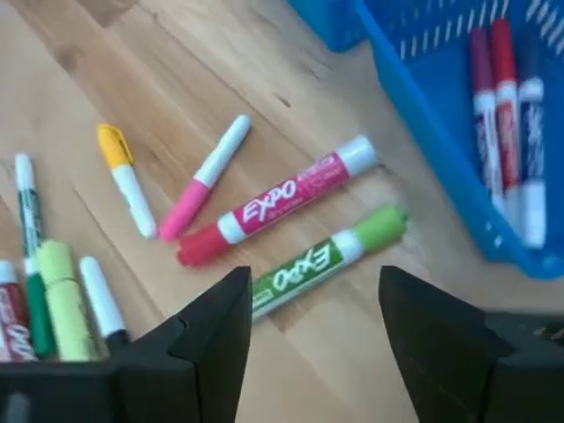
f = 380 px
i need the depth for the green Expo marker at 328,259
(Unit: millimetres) It's about 189 millimetres away.
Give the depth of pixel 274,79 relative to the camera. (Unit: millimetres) Pixel 274,79 sits about 248 millimetres away.
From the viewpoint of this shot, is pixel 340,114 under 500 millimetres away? yes
